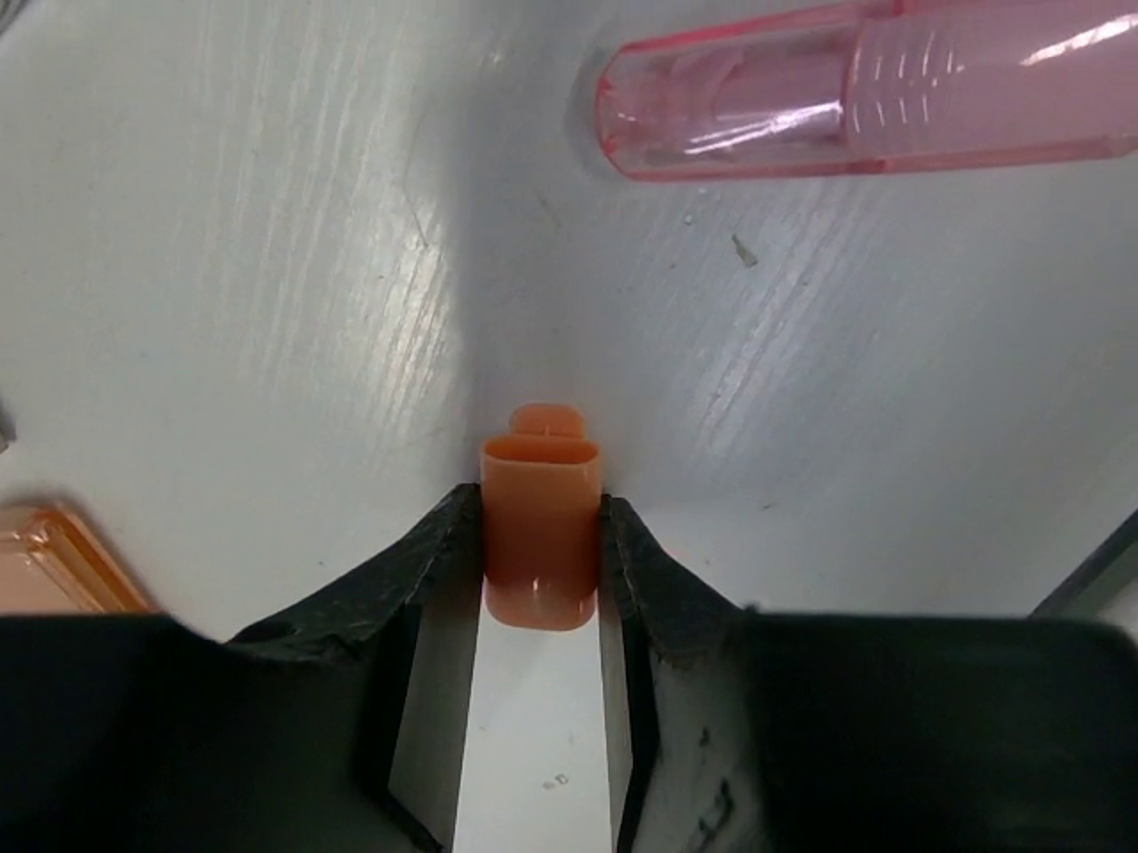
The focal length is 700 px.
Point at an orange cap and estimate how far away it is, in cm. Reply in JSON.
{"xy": [543, 466], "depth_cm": 13.0}
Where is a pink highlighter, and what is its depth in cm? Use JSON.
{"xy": [879, 84], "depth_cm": 10.1}
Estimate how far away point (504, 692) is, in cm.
18.7
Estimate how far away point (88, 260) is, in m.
0.128
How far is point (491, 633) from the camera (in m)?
0.176
